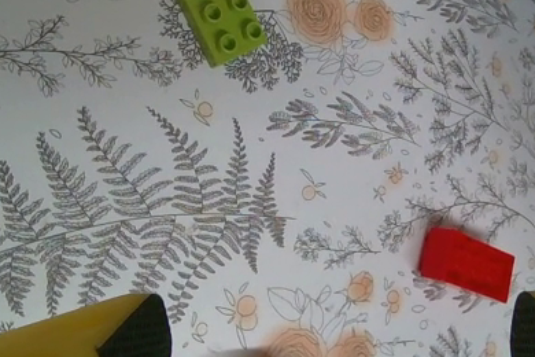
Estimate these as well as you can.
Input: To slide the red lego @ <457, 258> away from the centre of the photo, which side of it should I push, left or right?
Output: left
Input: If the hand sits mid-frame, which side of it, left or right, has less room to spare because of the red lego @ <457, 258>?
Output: right
